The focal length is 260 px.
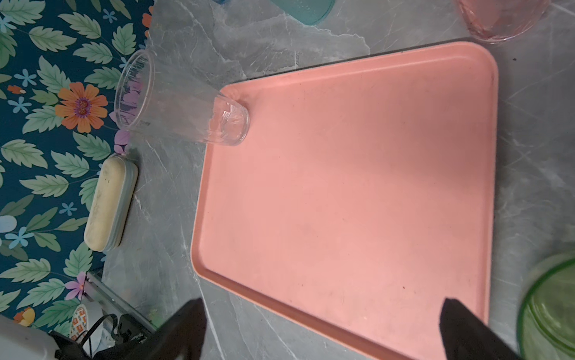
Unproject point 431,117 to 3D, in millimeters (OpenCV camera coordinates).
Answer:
(136, -55, 230)

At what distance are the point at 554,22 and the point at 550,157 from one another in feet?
0.334

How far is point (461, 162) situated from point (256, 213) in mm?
248

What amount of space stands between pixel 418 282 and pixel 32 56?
30.97 inches

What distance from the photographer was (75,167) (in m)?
0.651

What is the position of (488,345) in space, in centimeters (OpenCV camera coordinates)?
(5.5, 4.2, 6.8)

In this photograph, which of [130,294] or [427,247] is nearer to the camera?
[427,247]

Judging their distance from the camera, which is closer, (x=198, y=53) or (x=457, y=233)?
(x=457, y=233)

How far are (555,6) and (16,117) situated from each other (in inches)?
33.28

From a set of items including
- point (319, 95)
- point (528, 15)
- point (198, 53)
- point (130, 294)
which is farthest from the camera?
point (130, 294)

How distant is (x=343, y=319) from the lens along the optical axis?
267 mm

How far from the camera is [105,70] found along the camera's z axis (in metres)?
0.659

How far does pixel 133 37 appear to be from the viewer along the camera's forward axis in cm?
68.6

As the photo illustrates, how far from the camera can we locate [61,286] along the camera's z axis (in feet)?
2.204

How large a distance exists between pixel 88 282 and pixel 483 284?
808 millimetres

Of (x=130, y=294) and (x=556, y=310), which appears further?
(x=130, y=294)

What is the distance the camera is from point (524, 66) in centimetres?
18.9

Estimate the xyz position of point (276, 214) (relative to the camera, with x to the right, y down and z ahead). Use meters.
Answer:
(-0.011, 0.039, 0.337)

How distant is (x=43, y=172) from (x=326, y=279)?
2.170 ft

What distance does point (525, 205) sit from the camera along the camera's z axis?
0.183 m

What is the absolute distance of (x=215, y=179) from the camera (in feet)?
1.392

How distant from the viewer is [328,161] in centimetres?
29.6

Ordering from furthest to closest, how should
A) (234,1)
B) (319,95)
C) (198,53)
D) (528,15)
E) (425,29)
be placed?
(198,53), (234,1), (319,95), (425,29), (528,15)
